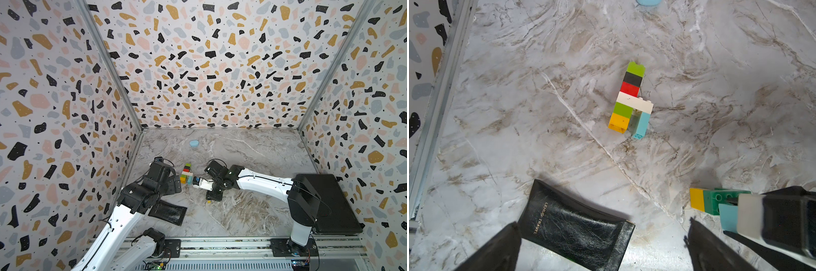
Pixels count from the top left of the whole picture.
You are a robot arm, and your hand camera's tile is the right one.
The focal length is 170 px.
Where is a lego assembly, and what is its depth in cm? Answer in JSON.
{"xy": [629, 98], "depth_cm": 30.1}
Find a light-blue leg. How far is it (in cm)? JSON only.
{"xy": [641, 123], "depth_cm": 29.5}
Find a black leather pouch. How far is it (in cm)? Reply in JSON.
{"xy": [573, 231], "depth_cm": 26.8}
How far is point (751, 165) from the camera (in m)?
0.327
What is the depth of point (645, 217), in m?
0.297
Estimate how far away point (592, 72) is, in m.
0.342
